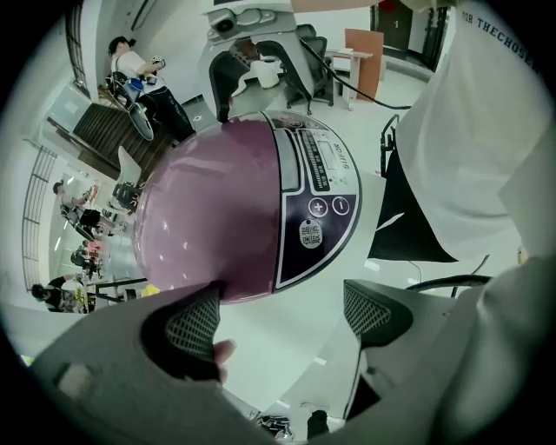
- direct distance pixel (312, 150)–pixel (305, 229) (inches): 3.1
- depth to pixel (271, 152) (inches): 4.5
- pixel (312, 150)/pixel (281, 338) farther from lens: pixel (281, 338)
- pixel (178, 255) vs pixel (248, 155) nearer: pixel (178, 255)
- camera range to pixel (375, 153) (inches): 43.3
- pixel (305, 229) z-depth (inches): 3.8
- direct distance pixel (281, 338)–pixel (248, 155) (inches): 14.8
